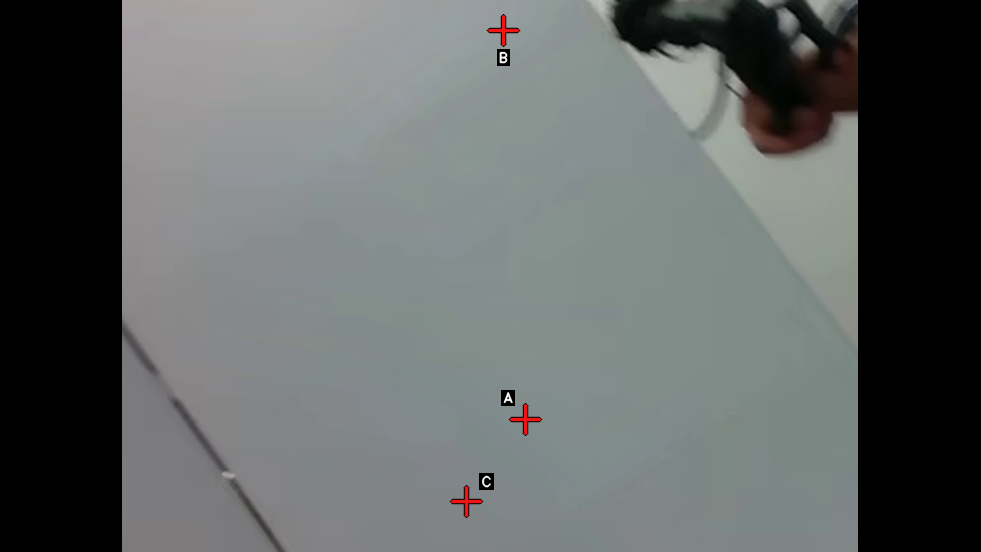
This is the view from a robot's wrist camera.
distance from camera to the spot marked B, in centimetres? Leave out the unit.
80.7
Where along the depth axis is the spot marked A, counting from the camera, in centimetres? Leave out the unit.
81.3
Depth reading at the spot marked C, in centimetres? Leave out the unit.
82.2
